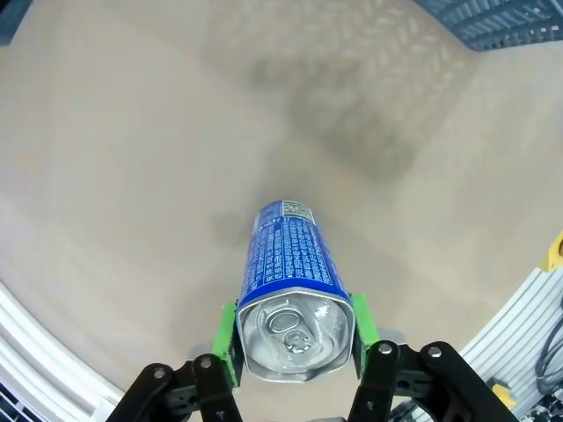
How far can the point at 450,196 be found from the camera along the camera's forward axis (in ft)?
0.80

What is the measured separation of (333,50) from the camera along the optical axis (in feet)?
0.69

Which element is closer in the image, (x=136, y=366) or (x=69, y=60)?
(x=69, y=60)

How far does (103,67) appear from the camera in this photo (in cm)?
21.4

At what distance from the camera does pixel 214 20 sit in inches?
8.07

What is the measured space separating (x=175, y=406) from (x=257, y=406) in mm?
259

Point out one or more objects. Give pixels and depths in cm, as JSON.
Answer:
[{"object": "blue-and-white can", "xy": [290, 255], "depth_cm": 14.2}]

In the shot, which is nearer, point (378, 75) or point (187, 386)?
point (187, 386)

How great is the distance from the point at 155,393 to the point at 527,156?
32.2 centimetres

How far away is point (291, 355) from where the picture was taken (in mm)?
124

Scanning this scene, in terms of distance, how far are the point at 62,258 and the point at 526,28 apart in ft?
1.42

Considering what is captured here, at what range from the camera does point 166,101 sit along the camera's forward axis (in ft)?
0.74

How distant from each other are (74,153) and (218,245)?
0.521 ft

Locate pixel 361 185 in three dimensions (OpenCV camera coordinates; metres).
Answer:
(0.057, -0.033, 0.243)

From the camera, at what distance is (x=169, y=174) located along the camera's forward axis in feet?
0.80

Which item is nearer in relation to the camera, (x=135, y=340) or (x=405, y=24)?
(x=405, y=24)

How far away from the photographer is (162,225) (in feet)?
0.84

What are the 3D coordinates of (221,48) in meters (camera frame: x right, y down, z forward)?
(-0.051, -0.136, 0.212)
